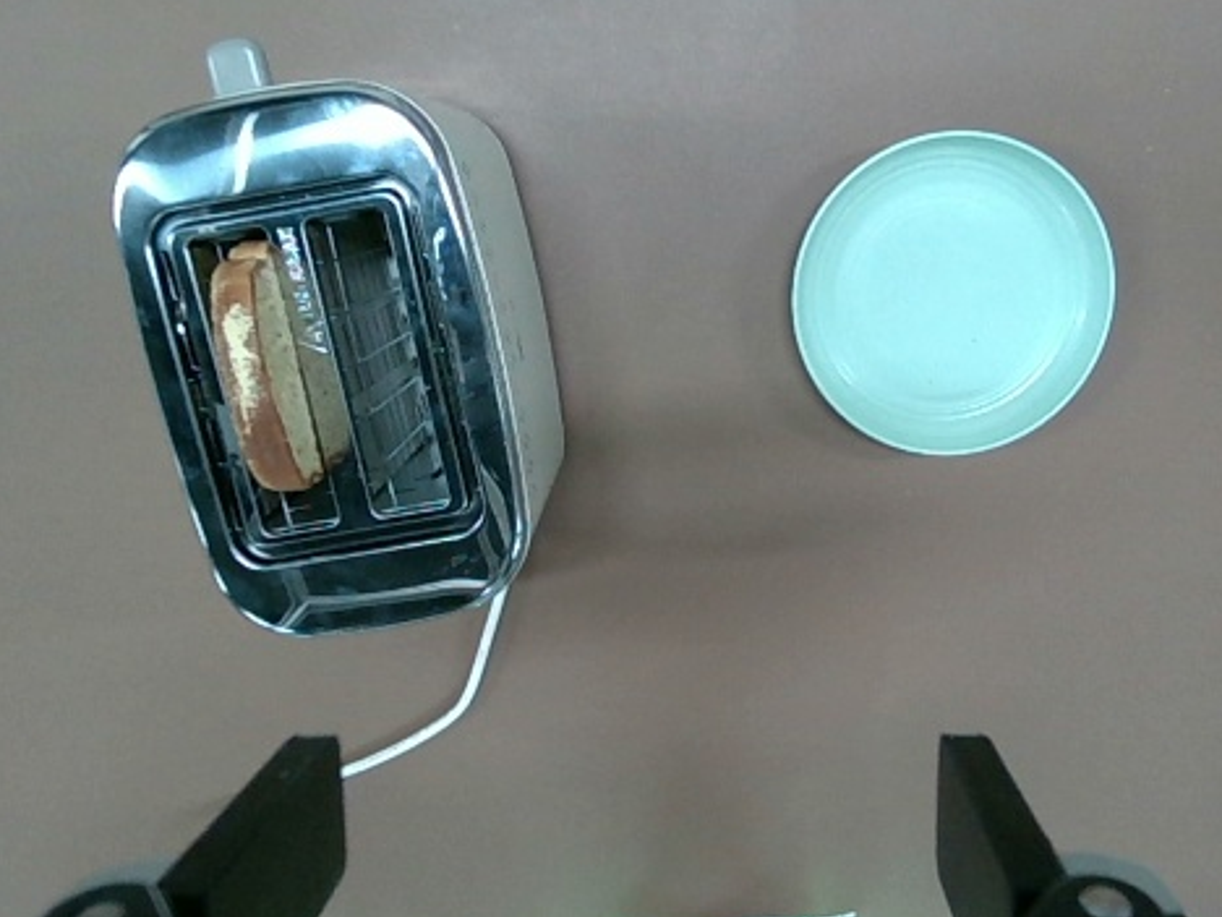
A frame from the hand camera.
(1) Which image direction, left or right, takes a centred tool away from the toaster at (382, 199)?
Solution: right
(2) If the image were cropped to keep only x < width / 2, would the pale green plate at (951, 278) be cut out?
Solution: yes
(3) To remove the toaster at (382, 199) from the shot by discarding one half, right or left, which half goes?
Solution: left
